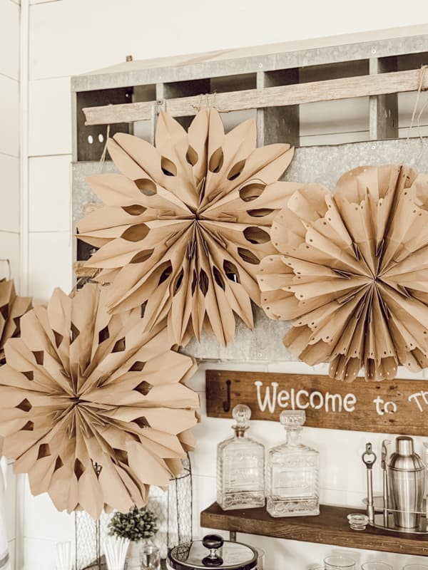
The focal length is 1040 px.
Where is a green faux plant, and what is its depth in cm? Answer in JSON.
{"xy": [133, 524], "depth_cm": 243.1}
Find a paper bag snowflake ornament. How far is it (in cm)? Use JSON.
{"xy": [187, 224], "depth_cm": 211.2}
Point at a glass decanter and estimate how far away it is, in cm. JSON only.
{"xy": [240, 467], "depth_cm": 238.1}
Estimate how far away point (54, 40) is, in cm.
261.8
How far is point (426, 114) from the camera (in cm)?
226.2
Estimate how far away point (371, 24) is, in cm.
232.2
